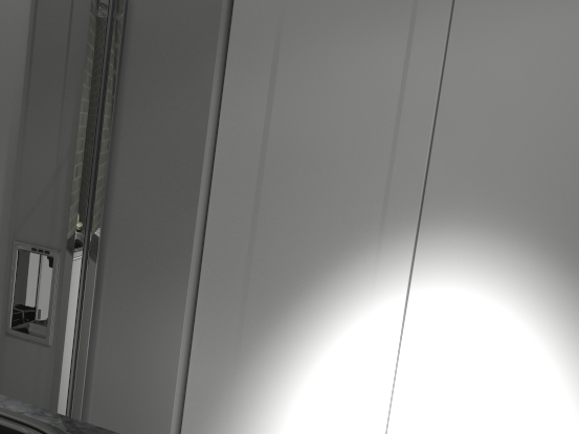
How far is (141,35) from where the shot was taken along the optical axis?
2.90 metres

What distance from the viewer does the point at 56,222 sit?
10.1 ft

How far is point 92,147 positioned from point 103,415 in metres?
0.87

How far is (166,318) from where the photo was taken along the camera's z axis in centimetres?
287

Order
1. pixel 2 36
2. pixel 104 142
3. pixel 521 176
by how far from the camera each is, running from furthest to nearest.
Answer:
1. pixel 2 36
2. pixel 104 142
3. pixel 521 176

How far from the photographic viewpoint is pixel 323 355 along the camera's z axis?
8.79 feet

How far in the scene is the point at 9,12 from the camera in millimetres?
3193

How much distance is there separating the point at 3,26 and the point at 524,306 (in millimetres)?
1986

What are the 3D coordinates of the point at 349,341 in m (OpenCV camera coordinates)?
(0.17, 0.36, 2.64)

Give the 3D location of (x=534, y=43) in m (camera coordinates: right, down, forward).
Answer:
(0.62, -0.44, 2.41)

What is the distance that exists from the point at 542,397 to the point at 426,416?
32cm

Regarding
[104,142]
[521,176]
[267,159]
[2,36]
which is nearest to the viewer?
[521,176]

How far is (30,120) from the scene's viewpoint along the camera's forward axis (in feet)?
10.2

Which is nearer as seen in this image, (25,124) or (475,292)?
(475,292)

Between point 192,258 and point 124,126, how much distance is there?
1.59 feet

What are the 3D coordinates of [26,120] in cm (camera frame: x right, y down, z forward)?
(-88, -32, 312)

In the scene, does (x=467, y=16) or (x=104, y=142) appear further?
(x=104, y=142)

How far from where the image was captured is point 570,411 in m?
2.37

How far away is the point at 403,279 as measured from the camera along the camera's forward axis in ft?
8.42

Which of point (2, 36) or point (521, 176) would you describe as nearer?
point (521, 176)

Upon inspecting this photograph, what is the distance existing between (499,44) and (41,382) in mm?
1837

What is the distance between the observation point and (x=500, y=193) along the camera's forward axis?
96.3 inches

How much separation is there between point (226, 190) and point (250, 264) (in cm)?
23
